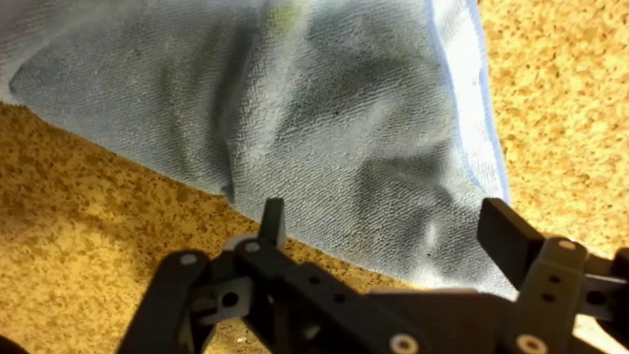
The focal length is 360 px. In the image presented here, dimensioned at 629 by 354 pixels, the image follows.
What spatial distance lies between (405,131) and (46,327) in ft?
1.047

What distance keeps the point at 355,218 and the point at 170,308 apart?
0.485 ft

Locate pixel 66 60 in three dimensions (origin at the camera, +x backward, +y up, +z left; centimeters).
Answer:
(-20.9, 6.8, 14.5)

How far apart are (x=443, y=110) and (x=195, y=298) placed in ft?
0.526

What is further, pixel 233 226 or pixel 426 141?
pixel 233 226

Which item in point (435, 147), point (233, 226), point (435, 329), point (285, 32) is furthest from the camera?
point (233, 226)

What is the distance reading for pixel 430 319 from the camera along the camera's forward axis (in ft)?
0.284

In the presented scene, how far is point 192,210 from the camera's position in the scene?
0.816ft

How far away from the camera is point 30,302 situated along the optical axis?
11.20 inches

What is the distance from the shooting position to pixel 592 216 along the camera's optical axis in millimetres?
233

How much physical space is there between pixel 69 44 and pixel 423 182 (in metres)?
0.223

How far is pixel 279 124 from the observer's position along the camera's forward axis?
204 millimetres

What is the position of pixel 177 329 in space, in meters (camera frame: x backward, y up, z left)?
(-0.081, -0.034, 0.032)

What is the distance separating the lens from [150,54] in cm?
21.2

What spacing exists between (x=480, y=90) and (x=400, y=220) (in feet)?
0.286

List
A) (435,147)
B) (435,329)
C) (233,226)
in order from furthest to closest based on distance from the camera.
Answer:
(233,226)
(435,147)
(435,329)

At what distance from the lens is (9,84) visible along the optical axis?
0.207 meters

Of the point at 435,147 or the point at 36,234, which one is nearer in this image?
the point at 435,147

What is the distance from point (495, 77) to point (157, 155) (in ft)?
0.687

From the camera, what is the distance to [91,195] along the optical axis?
9.82 inches

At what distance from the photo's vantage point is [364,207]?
8.73 inches

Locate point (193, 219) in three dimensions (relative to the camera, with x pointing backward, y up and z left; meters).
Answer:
(-0.251, -0.029, 0.086)

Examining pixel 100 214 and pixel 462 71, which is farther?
pixel 100 214
